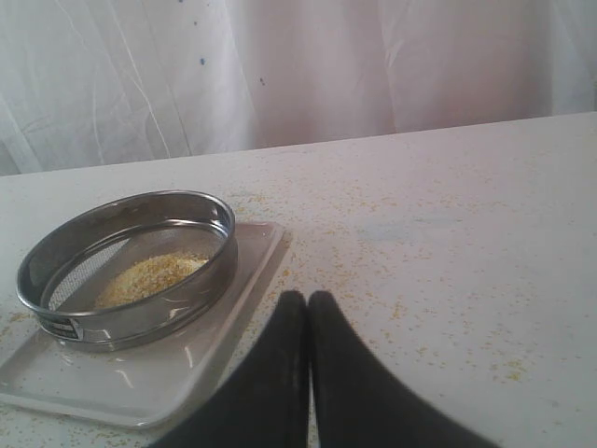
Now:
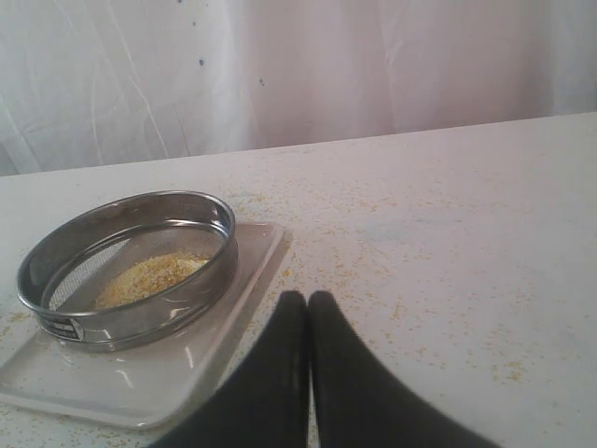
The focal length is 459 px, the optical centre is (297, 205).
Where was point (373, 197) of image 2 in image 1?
[373, 197]
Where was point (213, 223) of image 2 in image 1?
[213, 223]
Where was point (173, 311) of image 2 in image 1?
[173, 311]
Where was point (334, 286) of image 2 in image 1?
[333, 285]
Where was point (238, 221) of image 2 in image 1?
[238, 221]
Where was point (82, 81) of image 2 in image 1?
[82, 81]
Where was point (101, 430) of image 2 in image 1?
[100, 430]
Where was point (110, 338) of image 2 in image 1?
[110, 338]
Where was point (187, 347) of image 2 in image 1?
[186, 347]
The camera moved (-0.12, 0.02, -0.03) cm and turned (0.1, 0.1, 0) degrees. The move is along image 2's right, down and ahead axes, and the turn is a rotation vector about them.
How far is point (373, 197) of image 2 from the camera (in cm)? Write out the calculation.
In image 1: (373, 197)
Lens distortion: small
Corrected for the turn = (373, 197) rotated by (-0.1, -0.1, 0) degrees = (372, 198)
Shift in x = 372 − 373 = -1 px, too small to triangulate
Depth by eye ≈ 54.8 cm
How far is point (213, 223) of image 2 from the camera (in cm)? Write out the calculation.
In image 1: (213, 223)
Lens distortion: small
Corrected for the turn = (213, 223) rotated by (-0.1, -0.1, 0) degrees = (212, 224)
Shift in x = 212 − 213 = -1 px, too small to triangulate
Depth by eye ≈ 52.3 cm
